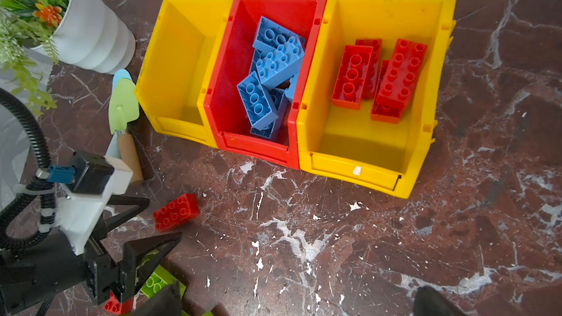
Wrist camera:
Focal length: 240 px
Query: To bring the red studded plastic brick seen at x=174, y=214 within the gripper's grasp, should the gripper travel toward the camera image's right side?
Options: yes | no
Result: no
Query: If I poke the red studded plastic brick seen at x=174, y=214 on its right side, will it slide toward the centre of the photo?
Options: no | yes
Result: no
